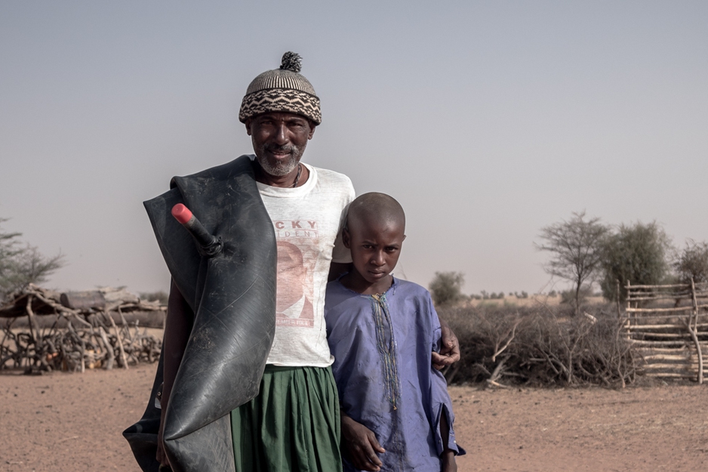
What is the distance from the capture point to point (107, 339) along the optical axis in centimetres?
1997

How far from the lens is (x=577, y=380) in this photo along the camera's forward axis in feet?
47.0

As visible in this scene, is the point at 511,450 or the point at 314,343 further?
the point at 511,450

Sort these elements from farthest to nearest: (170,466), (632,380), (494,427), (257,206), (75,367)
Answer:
1. (75,367)
2. (632,380)
3. (494,427)
4. (257,206)
5. (170,466)

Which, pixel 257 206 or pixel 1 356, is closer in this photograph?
pixel 257 206

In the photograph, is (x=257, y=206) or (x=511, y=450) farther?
(x=511, y=450)

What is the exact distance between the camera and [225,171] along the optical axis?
96.0 inches

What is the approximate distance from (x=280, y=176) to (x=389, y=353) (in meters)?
0.61

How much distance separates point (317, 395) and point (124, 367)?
61.4 ft

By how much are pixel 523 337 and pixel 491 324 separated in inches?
38.0

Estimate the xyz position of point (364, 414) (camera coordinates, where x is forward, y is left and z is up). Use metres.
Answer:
(2.37, -0.03, -0.52)

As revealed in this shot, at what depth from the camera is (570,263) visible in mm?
36813

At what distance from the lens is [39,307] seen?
2027 cm

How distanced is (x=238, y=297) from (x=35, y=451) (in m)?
7.37

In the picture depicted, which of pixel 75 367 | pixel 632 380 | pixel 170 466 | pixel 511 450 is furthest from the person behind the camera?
pixel 75 367

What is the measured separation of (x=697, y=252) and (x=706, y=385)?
2019 centimetres

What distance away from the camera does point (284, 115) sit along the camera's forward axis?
2.40m

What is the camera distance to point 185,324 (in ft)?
7.66

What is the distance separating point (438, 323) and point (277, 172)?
68 centimetres

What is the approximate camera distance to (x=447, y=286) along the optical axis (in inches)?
1575

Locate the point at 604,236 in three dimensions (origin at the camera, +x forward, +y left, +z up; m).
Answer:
(36.40, -11.20, -0.06)

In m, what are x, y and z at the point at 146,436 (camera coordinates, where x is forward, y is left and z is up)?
(2.24, 0.57, -0.55)

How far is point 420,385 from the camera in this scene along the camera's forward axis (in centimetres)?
248
